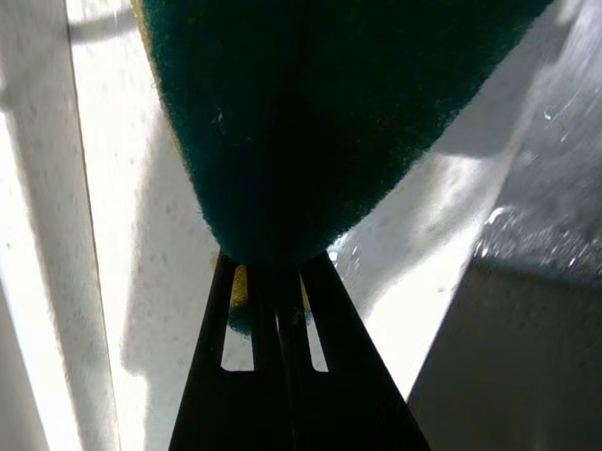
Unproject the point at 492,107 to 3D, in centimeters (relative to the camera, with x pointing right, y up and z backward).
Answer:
(5.7, 3.6, -16.1)

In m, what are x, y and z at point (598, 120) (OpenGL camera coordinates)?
(0.214, 0.077, -0.399)

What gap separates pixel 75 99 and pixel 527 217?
38.7 centimetres

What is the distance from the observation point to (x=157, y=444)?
29.4cm

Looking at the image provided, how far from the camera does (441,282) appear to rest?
200 mm

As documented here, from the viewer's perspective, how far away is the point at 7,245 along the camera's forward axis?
15.3cm

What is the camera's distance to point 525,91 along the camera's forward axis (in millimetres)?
159

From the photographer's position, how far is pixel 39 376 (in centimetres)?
19.5

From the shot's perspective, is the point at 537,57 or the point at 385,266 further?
the point at 385,266

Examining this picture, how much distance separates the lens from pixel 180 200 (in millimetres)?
189

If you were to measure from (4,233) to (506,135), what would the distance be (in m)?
0.164

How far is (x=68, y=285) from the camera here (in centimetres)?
18.2

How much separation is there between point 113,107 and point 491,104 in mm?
122

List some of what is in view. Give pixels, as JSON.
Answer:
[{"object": "green sponge", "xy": [320, 89]}]

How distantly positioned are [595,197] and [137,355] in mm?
375

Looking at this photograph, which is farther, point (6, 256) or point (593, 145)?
point (593, 145)

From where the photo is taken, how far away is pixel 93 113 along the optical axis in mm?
168

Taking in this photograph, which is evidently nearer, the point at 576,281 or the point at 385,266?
the point at 385,266
